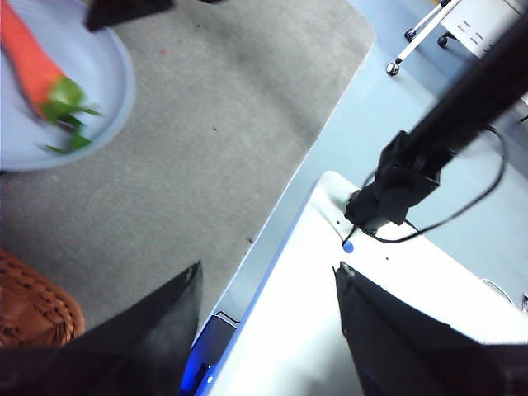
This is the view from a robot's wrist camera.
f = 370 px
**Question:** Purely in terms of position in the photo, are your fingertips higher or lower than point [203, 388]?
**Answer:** higher

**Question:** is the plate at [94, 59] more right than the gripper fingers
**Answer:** no

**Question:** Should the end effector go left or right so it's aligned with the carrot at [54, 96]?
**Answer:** left

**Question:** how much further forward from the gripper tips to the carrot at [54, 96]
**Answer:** 28.0 cm

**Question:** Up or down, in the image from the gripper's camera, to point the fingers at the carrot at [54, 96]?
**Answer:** up

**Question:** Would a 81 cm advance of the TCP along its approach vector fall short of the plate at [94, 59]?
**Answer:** no

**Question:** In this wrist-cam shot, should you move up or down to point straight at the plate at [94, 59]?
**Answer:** up

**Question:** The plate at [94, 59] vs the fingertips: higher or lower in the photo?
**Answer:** higher

